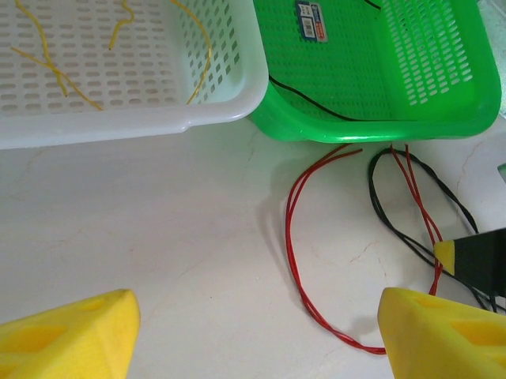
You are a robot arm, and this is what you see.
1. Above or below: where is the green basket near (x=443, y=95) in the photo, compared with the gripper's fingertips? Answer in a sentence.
The green basket near (x=443, y=95) appears above the gripper's fingertips in the photo.
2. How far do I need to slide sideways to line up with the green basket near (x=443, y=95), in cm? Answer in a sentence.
The lateral shift required before the jaws line up with the green basket near (x=443, y=95) is 20.4 centimetres to the right.
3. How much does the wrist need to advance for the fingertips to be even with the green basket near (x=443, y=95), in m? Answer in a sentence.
The forward offset of the green basket near (x=443, y=95) from the gripper's fingertips along the approach axis is 0.281 metres.
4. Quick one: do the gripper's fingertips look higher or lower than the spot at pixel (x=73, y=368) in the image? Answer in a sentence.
The gripper's fingertips are higher in the image.
